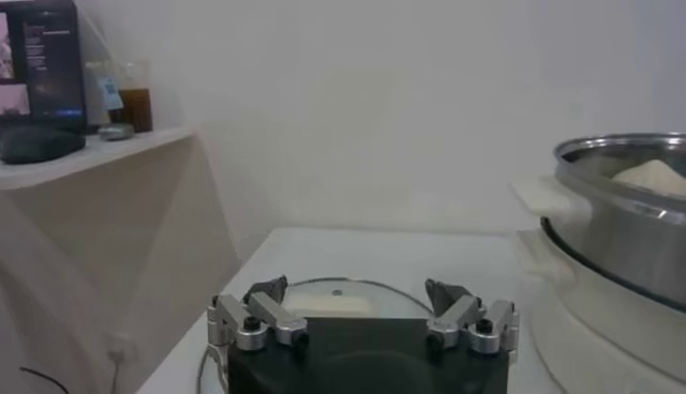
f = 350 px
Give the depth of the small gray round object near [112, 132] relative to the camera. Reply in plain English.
Maybe 58 cm.

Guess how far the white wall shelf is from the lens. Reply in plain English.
That's 52 cm.

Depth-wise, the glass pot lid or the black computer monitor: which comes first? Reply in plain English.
It looks like the glass pot lid is nearer.

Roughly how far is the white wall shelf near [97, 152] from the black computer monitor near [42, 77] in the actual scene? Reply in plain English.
Straight line: 31 cm.

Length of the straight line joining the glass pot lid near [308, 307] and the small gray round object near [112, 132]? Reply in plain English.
Around 47 cm, point to point.

